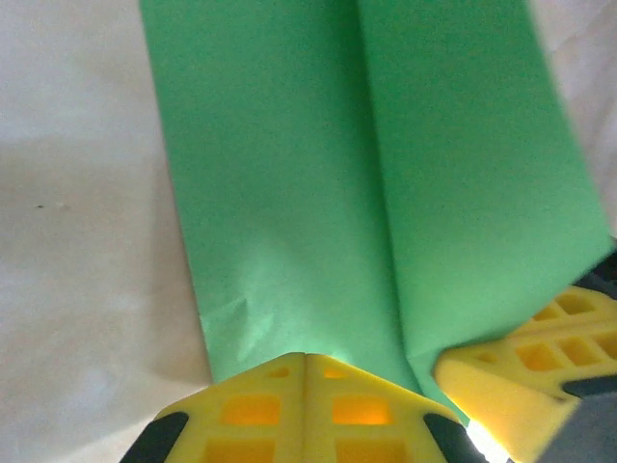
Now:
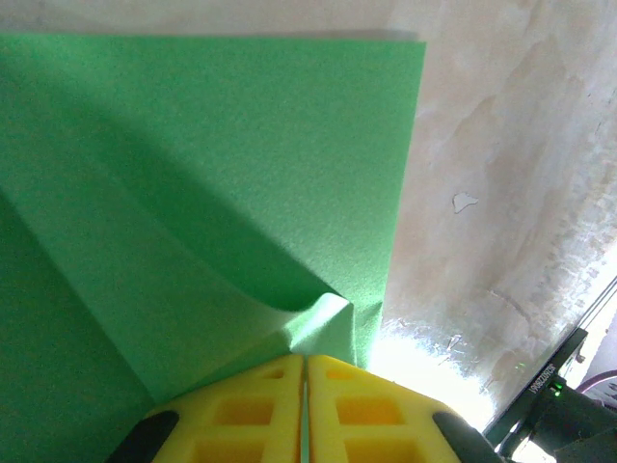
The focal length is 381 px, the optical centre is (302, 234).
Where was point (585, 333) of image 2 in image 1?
out of view
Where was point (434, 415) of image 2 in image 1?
on the gripper
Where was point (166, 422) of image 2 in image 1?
on the gripper
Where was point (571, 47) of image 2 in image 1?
out of view
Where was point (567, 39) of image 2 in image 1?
out of view
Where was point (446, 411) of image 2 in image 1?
on the gripper
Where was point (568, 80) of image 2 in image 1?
out of view
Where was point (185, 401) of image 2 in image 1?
on the gripper
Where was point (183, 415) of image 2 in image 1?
on the gripper
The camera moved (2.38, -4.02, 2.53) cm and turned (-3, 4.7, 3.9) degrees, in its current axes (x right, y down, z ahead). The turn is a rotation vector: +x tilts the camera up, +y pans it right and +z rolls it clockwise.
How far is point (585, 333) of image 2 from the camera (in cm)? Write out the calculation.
In image 1: out of view, so can't triangulate
Depth by eye ≈ 39.4 cm
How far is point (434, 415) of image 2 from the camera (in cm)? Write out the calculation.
In image 1: it moves with the camera, so can't triangulate
Depth by eye ≈ 6.3 cm
